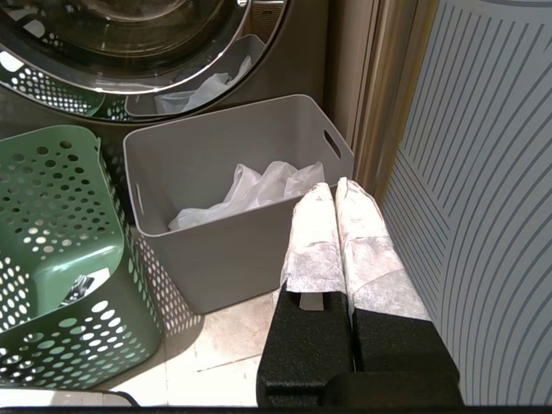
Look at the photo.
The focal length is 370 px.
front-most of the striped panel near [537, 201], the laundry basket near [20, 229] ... the striped panel
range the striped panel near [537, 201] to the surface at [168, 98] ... 22.8 in
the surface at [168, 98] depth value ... 25.6 in
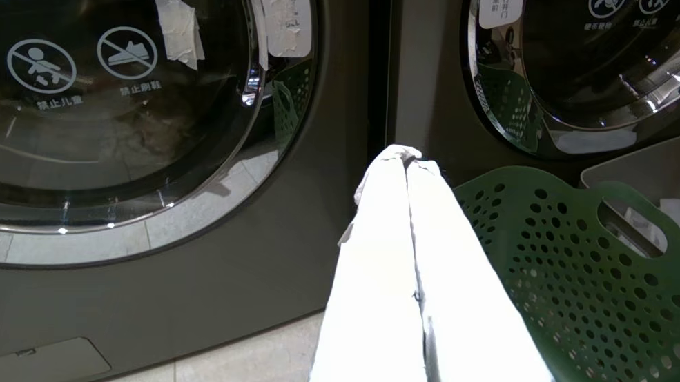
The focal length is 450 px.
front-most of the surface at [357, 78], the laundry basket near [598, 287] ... the surface at [357, 78]
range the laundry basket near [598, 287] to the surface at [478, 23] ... 16.3 in
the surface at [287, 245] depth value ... 26.9 in
